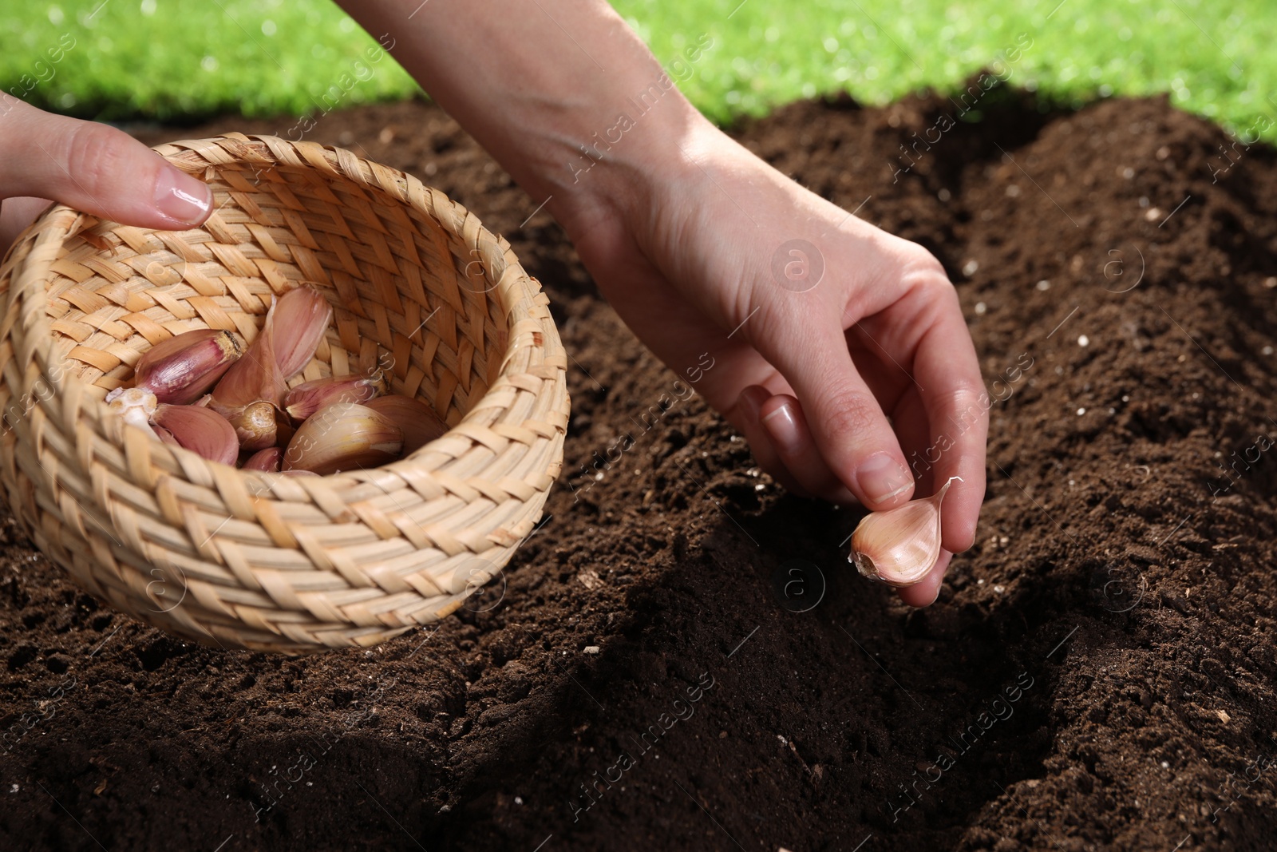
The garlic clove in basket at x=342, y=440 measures 16 mm across.
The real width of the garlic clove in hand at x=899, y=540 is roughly 18 mm.
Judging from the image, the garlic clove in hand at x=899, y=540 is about 32 mm long.
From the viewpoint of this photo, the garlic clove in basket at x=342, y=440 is 301 mm away.
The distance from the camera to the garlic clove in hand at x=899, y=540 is 305 mm.
